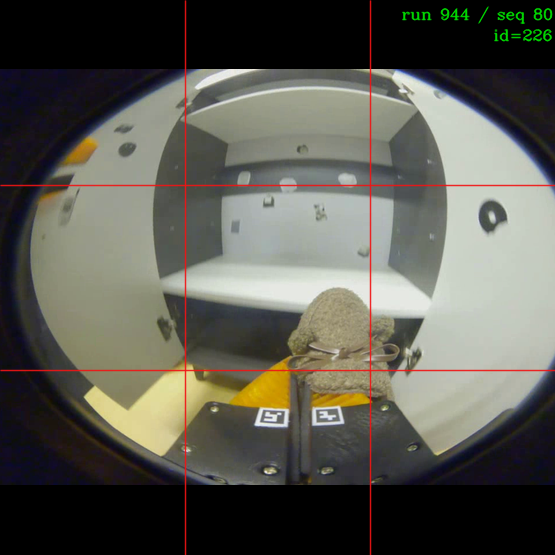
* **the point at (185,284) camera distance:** 311 mm.
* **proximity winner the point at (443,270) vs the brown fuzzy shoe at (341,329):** The brown fuzzy shoe at (341,329).
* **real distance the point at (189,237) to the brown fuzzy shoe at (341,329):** 404 mm.
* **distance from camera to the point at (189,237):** 400 mm.
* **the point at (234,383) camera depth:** 406 mm.
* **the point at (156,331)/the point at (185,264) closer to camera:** The point at (156,331).
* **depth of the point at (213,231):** 491 mm.
